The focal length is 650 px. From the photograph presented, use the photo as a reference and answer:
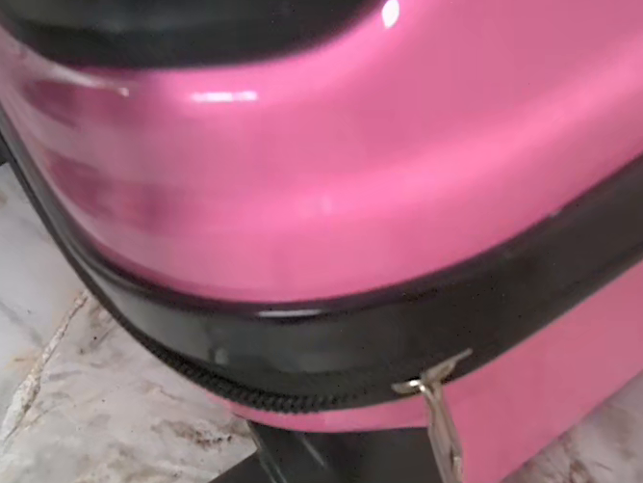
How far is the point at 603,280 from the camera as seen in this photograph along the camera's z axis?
104mm

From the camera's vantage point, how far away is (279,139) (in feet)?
0.26

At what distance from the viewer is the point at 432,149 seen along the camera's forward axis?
0.08 m

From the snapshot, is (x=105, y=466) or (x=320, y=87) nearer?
(x=320, y=87)

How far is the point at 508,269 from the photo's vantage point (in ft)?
0.30

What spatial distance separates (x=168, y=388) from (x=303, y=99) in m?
0.20

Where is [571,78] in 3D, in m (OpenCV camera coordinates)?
(0.032, -0.019, 0.085)

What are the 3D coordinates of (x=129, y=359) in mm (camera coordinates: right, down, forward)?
(-77, 46, 268)

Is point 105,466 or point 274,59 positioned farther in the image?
point 105,466

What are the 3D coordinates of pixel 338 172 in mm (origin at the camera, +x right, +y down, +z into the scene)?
(2, -7, 80)

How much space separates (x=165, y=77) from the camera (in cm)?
7.5

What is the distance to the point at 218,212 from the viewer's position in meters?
0.08

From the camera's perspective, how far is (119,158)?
8.4 centimetres

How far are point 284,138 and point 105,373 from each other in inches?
8.46

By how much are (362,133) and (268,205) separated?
0.01m

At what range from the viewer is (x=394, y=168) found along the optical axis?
0.08 metres

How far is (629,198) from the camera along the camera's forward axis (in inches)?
3.76

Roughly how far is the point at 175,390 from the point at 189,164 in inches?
7.37

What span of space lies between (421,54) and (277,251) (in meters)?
0.03

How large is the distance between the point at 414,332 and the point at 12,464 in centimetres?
21.2
